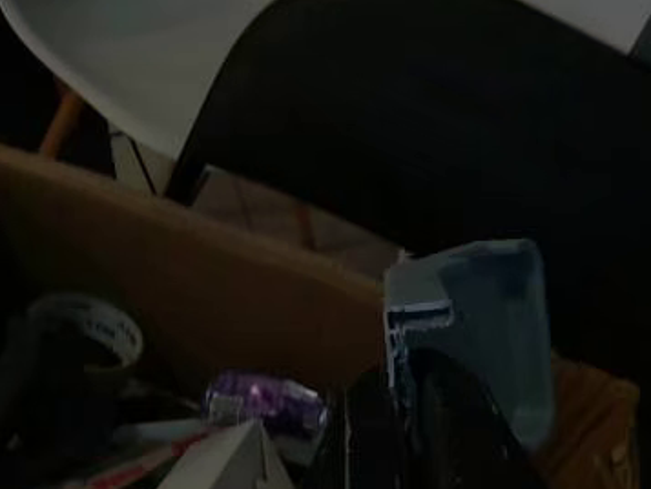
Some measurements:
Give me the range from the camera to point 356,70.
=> ~48 cm
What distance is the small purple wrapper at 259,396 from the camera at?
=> ~46 cm
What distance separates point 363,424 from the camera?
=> ~8 cm
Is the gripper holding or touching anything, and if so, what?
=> It seems to be holding or touching a translucent, pale bluish plastic-looking object with rounded corners.
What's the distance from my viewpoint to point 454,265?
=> ~12 cm
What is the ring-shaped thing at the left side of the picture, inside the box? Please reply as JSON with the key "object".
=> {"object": "roll of tape"}
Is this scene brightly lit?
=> No, it's quite dark.
